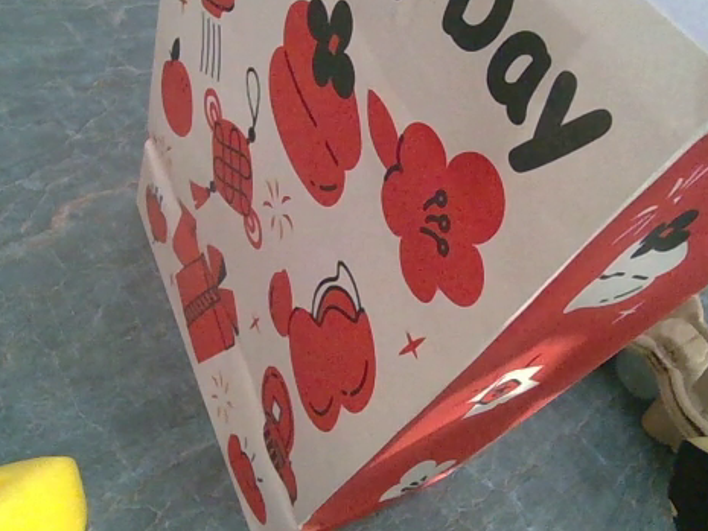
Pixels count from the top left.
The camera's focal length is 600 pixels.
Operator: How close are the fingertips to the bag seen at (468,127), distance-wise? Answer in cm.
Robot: around 6.4 cm
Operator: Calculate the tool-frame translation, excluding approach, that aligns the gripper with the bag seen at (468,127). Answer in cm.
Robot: 1.7 cm to the right / 4.3 cm up
